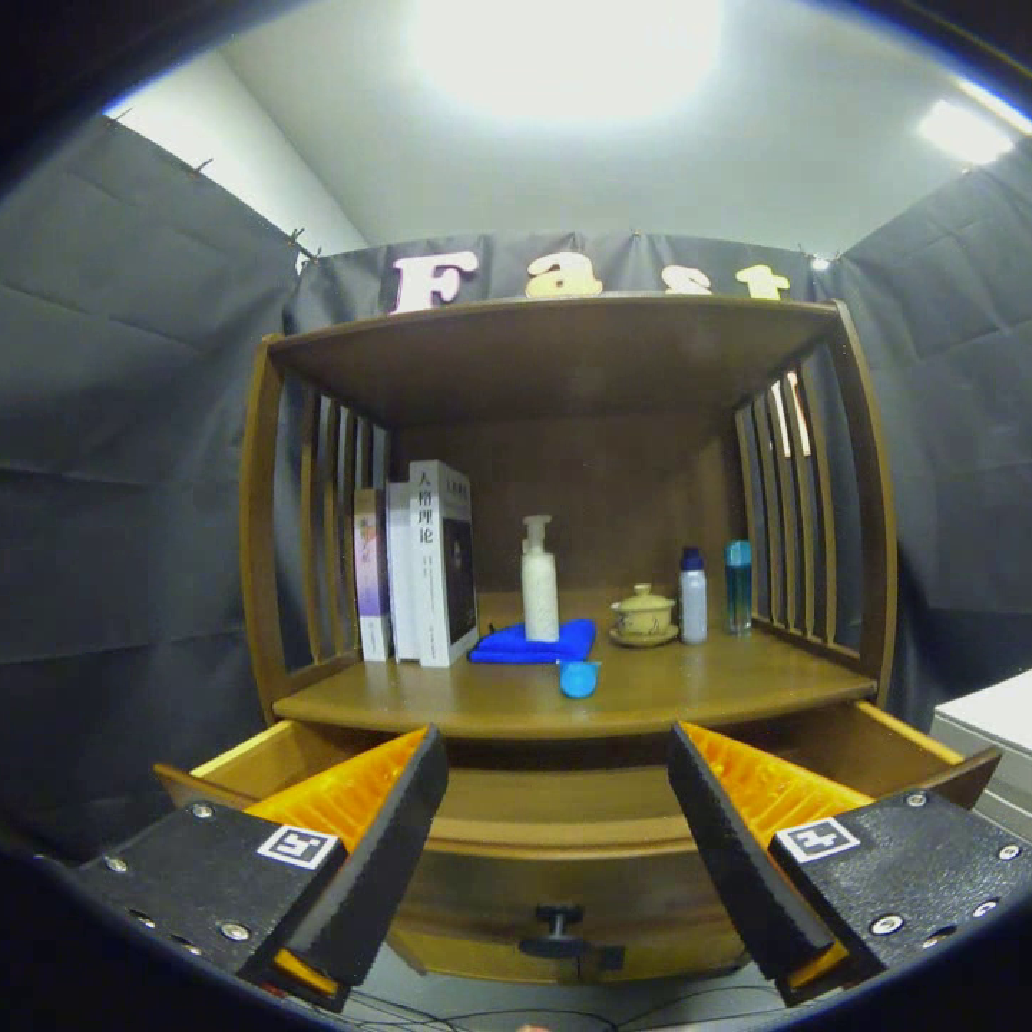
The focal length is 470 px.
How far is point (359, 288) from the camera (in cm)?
109.0
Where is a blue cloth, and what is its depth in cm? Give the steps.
Location: (502, 647)
Edge pixels: (474, 648), (594, 639)
Size in pixels = sqrt((594 - 474)**2 + (648 - 639)**2) = 120 px
True size ~ 14.8 cm
Depth = focal length * true size / size in pixels = 470 * 14.8 / 120 = 58.0 cm
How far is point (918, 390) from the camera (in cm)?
90.5
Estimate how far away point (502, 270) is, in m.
1.100
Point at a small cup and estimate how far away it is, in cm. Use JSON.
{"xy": [578, 671], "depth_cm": 40.0}
